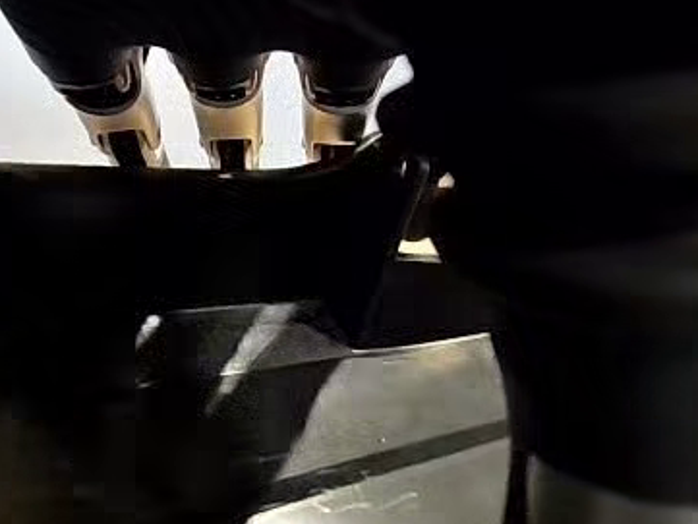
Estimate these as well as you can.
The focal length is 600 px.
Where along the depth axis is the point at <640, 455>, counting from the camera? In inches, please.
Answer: From where the picture was taken, the point at <640, 455> is about 2.5 in away.
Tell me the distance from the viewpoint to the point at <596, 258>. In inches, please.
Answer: The point at <596, 258> sits 2.3 in from the camera.
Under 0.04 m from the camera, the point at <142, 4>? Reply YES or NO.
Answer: NO
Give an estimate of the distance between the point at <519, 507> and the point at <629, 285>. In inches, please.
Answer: The real-world distance between the point at <519, 507> and the point at <629, 285> is approximately 2.0 in.
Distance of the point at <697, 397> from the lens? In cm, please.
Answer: Along the camera's viewing axis, the point at <697, 397> is 5.9 cm out.
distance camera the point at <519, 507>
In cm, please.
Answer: The estimated depth of the point at <519, 507> from the camera is 9.2 cm.
